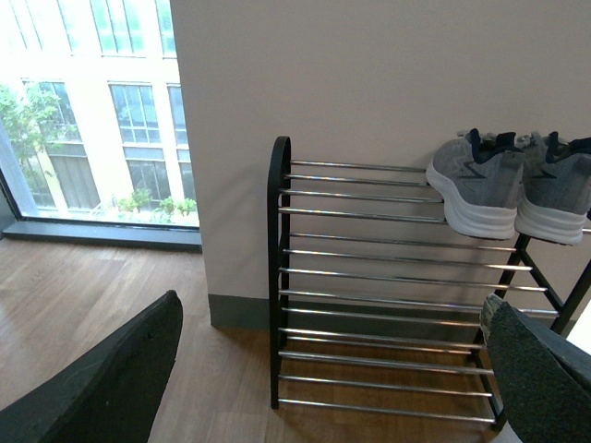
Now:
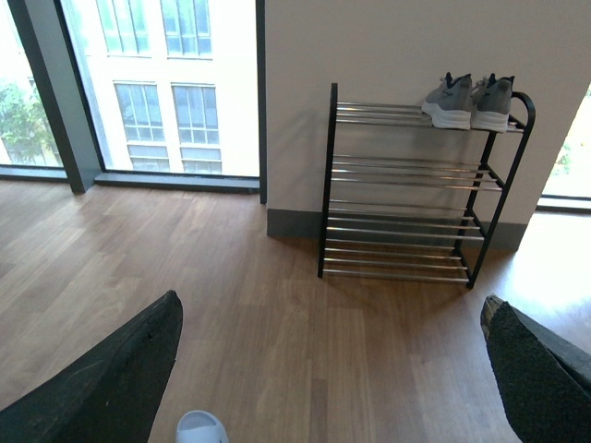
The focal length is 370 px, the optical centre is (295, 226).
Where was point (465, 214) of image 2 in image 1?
hidden
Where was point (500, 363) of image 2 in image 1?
on the gripper
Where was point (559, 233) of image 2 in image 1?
hidden
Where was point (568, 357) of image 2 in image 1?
on the gripper
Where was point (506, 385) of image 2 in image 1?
on the gripper
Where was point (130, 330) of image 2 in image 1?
on the gripper
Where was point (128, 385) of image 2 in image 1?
on the gripper
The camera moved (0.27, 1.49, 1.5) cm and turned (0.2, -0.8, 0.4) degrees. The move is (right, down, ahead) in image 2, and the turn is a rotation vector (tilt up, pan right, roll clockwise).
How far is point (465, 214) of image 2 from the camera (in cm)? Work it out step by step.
In image 1: hidden, so can't triangulate
Depth ~ 126.1 cm
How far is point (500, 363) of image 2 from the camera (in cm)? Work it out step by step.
In image 1: it moves with the camera, so can't triangulate
Depth ~ 8.9 cm
